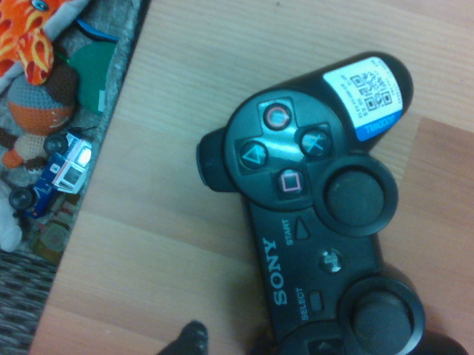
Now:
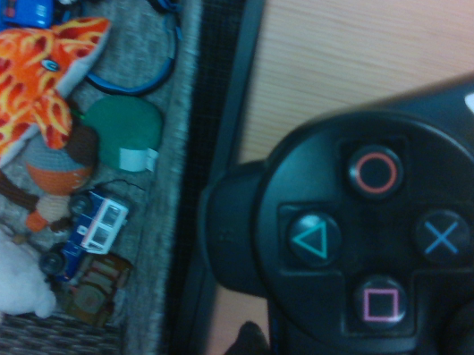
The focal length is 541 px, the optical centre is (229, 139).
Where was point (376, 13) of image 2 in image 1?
out of view
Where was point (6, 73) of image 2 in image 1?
out of view
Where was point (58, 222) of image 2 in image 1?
[33, 160]
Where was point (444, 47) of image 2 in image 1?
out of view
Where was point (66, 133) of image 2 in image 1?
[46, 70]
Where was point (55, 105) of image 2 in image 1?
[39, 43]
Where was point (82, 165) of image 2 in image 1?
[61, 105]
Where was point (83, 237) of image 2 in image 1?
[55, 175]
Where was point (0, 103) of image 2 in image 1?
out of view
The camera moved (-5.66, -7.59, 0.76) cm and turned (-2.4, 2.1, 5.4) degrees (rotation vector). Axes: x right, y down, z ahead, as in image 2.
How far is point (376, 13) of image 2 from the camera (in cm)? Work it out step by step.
Same point in image 1: out of view, so can't triangulate
Depth ~ 24.2 cm
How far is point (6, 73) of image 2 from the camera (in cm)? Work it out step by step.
Same point in image 1: out of view, so can't triangulate
Depth ~ 59.3 cm
